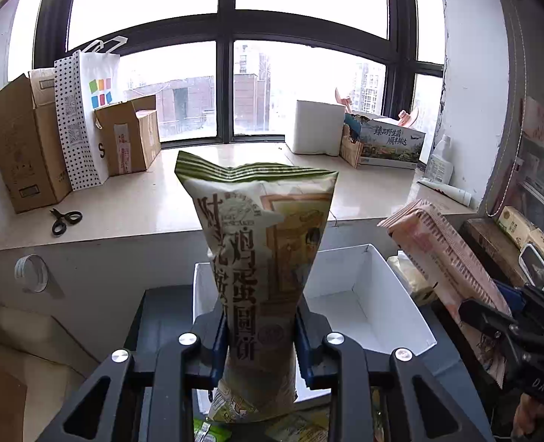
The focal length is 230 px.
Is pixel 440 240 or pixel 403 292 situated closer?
pixel 440 240

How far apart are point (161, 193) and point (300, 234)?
18.22 inches

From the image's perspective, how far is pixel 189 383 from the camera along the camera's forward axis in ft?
0.200

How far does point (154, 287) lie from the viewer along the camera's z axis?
40.6cm

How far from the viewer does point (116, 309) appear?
41.9 cm

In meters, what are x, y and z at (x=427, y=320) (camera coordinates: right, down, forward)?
(0.324, 0.197, 0.363)

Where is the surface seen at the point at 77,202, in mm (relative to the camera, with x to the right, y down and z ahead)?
(-491, -58, 430)

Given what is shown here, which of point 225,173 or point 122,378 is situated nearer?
point 122,378

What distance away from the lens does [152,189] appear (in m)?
0.483

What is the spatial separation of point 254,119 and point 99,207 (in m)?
0.641

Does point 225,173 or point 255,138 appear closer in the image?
point 225,173

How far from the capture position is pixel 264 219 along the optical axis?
81mm

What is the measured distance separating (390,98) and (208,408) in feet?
3.749

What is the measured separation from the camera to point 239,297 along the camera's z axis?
3.37 inches

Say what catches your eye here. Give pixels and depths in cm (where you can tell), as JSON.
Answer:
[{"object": "green-topped egg-biscuit bag", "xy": [261, 260], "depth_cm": 8.4}, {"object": "open white box", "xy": [371, 302], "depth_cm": 36.2}, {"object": "wide dark-framed window", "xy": [228, 51]}, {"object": "dotted paper bag", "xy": [82, 118], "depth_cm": 39.4}]

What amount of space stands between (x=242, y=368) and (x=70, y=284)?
20.21 inches

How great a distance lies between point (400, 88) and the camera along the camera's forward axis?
2.549 feet

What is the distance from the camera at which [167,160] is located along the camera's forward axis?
2.122 ft
